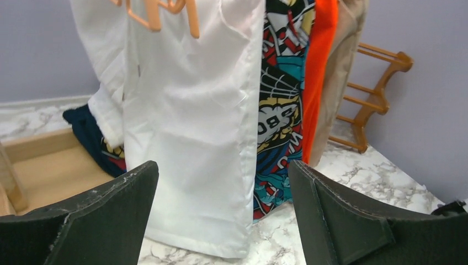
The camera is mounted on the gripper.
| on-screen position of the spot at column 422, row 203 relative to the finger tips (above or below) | Below |
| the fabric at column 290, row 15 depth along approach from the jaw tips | 26.9 cm |
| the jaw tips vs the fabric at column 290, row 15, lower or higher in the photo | Lower |
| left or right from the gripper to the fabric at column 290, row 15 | Right |
